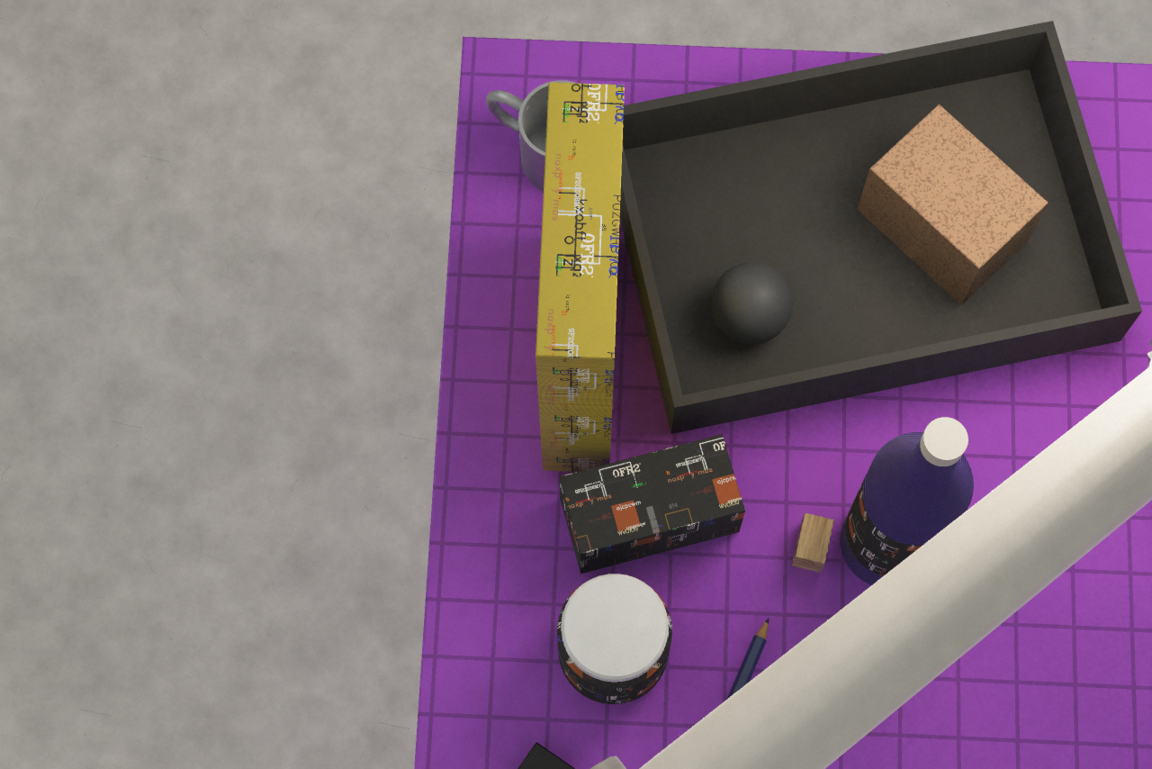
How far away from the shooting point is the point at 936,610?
1.224 metres

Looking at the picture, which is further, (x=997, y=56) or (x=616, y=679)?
(x=997, y=56)

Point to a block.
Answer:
(813,542)

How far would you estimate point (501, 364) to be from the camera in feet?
6.009

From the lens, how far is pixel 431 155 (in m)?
2.895

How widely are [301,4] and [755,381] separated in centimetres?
140.7

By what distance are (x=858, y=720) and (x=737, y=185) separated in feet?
2.495

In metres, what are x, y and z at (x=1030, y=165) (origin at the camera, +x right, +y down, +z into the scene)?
(0.383, -0.185, 1.880)

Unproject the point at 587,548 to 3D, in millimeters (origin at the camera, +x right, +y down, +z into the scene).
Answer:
(9, 126, 1712)

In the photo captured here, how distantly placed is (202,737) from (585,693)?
41.72 inches

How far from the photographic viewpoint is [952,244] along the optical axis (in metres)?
1.765

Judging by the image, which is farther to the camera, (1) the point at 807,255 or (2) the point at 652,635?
(1) the point at 807,255

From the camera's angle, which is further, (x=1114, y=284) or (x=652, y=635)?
(x=1114, y=284)

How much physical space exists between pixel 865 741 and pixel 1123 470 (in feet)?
1.698

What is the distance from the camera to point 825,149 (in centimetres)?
188.5

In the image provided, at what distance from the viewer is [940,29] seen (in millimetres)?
2947

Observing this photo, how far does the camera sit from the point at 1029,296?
184.5cm

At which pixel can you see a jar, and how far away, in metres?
(614, 638), 1.661 metres

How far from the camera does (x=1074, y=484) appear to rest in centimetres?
127.2
